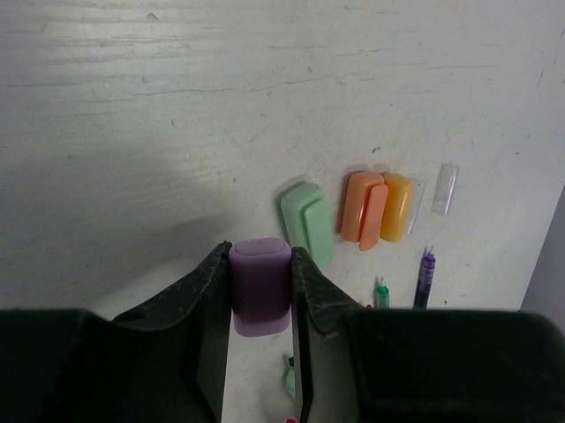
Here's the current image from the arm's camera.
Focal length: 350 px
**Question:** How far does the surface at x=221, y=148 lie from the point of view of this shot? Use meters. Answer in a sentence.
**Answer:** The depth is 0.148 metres.

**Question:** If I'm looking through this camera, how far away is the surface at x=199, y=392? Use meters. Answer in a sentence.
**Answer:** That's 0.078 metres.

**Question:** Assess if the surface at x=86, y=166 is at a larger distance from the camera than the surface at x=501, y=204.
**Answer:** No.

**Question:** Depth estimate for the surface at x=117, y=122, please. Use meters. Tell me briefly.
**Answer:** 0.120 metres or so.

